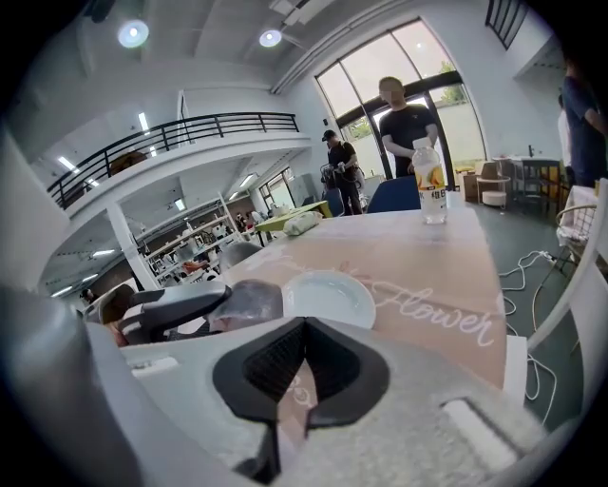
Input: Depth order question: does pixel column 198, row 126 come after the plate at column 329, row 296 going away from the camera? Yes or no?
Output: Yes.
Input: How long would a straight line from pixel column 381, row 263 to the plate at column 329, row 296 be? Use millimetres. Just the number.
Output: 113
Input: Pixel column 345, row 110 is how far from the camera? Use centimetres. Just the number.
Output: 301.1
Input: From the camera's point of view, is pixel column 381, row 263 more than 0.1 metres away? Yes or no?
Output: Yes.
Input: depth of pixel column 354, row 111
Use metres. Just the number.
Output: 2.859
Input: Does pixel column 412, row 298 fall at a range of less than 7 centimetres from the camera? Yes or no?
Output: No.
